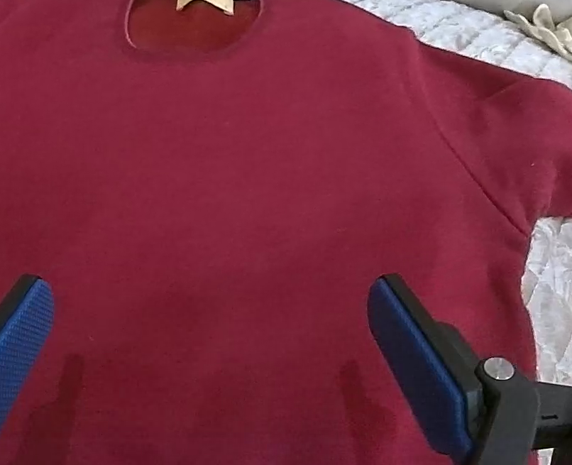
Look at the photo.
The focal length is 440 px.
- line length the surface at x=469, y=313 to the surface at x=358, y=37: 18.1cm
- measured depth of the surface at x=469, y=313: 17.7cm
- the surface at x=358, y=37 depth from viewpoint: 25.7cm
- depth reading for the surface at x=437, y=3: 37.5cm
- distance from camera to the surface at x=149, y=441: 12.8cm
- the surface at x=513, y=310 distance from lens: 17.9cm
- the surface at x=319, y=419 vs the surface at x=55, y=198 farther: The surface at x=55, y=198
